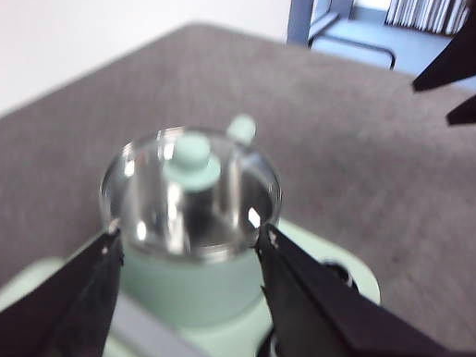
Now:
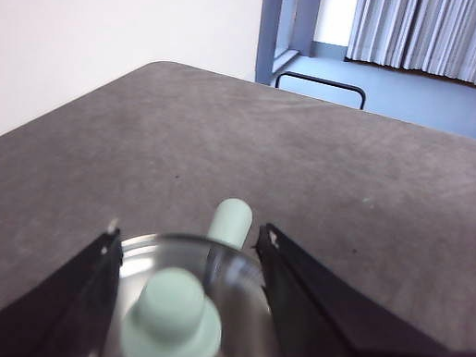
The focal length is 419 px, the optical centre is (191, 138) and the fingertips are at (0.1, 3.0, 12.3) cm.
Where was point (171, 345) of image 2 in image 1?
[189, 171]
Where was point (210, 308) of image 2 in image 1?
[214, 160]
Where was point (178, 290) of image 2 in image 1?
[194, 144]
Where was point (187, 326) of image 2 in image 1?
[199, 162]
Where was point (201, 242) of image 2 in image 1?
[217, 135]
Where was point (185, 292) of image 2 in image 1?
[198, 145]
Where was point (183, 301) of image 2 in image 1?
[196, 149]
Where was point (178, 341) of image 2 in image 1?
[194, 170]
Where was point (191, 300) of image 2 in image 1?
[201, 149]
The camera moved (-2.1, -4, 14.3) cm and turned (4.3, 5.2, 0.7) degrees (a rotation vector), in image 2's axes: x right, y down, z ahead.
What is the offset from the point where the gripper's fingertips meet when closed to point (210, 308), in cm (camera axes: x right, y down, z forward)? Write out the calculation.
Match in image 1: (214, 160)
Lens distortion: small
Corrected for the turn = (214, 160) rotated by (-4.3, -5.2, -0.7) degrees = (176, 192)
Parallax in y = 192 - 308 = -116 px
Pixels from centre = 192 - 138 = 54 px
Depth = (focal length · move down - pixels from centre · move ahead) / parallax = (419 · (-4) - 54 · 14.3) / (-116) = (-1676 - 772.2) / (-116) = -2448.2 / (-116) = 21.1 cm
Right of the camera = (x - centre x) · depth / focal length = (210 - 191) · 21.1 / 419 = 1.0 cm
Down from the camera = (y - centre y) · depth / focal length = (308 - 138) · 21.1 / 419 = 8.6 cm
Offset = (right, down, depth) - fingertips = (1.0, 8.6, 21.1) - (0.1, 3.0, 12.3) = (0.9, 5.6, 8.8) cm
Between the fingers? no
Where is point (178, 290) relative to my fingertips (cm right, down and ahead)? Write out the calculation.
Match in image 1: (194, 144)
Lens distortion: small
Corrected for the turn = (194, 144) rotated by (-4.3, -5.2, -0.7) degrees = (156, 176)
Parallax in y = 176 - 290 = -114 px
Pixels from centre = 176 - 138 = 38 px
Depth = (focal length · move down - pixels from centre · move ahead) / parallax = (419 · (-4) - 38 · 14.3) / (-114) = (-1676 - 543.4) / (-114) = -2219.4 / (-114) = 19.5 cm
Right of the camera = (x - centre x) · depth / focal length = (178 - 191) · 19.5 / 419 = -0.6 cm
Down from the camera = (y - centre y) · depth / focal length = (290 - 138) · 19.5 / 419 = 7.1 cm
Offset = (right, down, depth) - fingertips = (-0.6, 7.1, 19.5) - (0.1, 3.0, 12.3) = (-0.7, 4.1, 7.2) cm
Between the fingers? no
